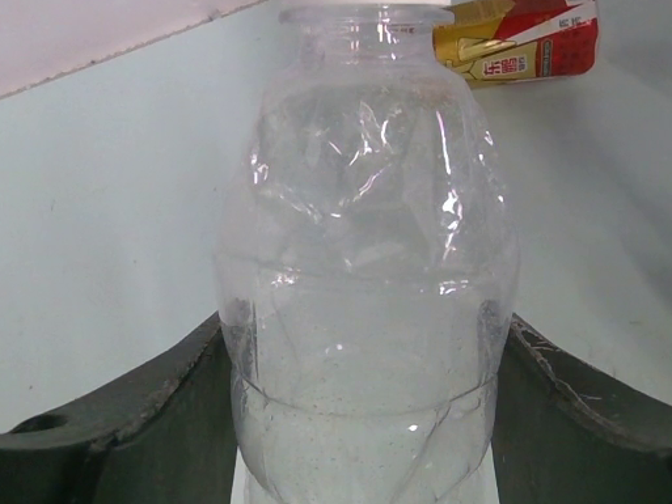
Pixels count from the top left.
Find a red-orange label and give the pixel. If something is missing from the image, reply none.
=> column 515, row 29
Give me the range from the camera to pixel column 396, row 320. Reply in plain English.
=> Depth: 92 millimeters.
If you measured straight from pixel column 136, row 157 to pixel column 322, row 88 with a ruler, what would you get? Reply in plain English.
=> approx 467 millimeters
